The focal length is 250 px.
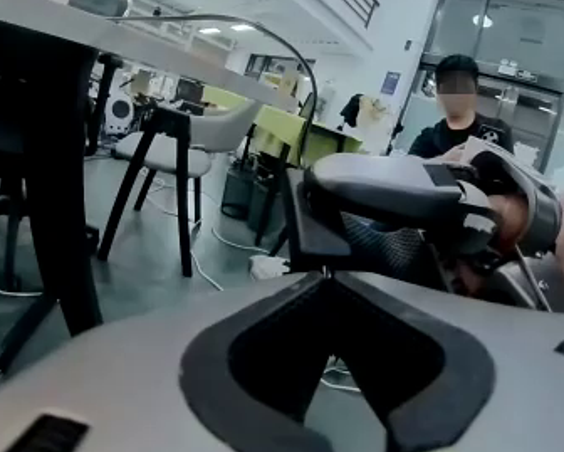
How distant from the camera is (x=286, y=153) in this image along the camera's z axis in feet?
4.226

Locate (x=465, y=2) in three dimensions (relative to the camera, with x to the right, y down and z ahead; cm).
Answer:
(314.1, -369.7, 252.4)

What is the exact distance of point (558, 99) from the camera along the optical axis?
2050 millimetres

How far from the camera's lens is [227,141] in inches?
34.71

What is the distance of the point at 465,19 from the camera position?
2.629 m

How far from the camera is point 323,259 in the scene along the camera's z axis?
0.340 feet

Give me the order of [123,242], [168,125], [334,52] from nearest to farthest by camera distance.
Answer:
[168,125]
[123,242]
[334,52]

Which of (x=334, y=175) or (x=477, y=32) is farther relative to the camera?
(x=477, y=32)

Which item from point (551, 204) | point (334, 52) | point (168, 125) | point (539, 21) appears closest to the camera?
point (551, 204)

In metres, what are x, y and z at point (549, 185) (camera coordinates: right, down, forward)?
(0.156, -0.012, 0.102)

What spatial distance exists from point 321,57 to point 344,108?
4.741 ft

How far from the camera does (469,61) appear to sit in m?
0.747

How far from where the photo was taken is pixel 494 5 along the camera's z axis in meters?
2.230

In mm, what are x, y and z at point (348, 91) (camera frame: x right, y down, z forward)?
(1240, -2542, 4267)

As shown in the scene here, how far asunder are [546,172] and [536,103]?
1058mm

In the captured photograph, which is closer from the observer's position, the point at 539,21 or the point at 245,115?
the point at 245,115

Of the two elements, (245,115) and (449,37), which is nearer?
(245,115)

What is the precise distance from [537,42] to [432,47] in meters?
1.824

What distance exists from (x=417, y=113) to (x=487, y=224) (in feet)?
14.976

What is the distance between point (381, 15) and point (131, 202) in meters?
5.088

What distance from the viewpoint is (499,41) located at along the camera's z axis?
2393 millimetres

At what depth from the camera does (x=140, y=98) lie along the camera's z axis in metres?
2.205

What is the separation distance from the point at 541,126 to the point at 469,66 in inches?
133.33
